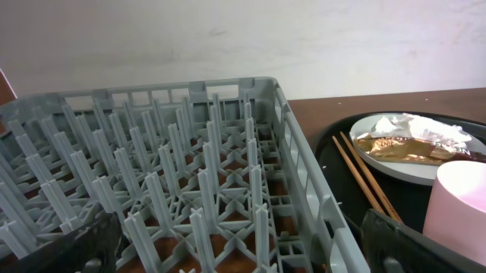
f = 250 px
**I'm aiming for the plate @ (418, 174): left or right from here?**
Right.

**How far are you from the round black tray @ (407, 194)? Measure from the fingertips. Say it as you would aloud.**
Thirty-one centimetres.

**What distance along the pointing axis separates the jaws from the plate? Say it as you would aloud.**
Twenty-two centimetres.

